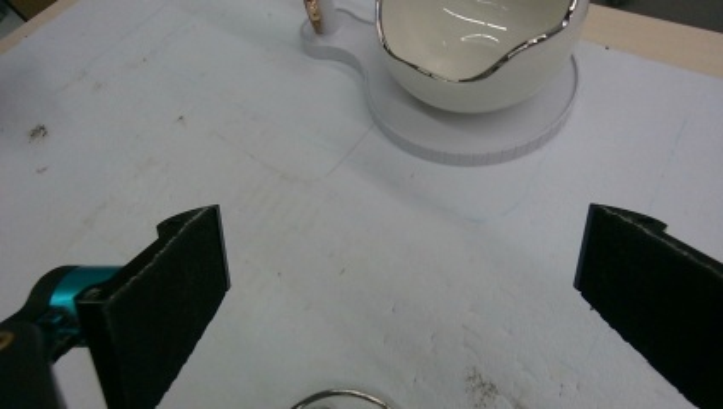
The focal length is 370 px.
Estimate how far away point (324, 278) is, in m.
0.25
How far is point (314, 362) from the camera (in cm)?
22.5
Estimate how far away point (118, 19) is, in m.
0.45
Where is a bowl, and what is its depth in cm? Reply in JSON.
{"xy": [474, 51], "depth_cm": 29.7}
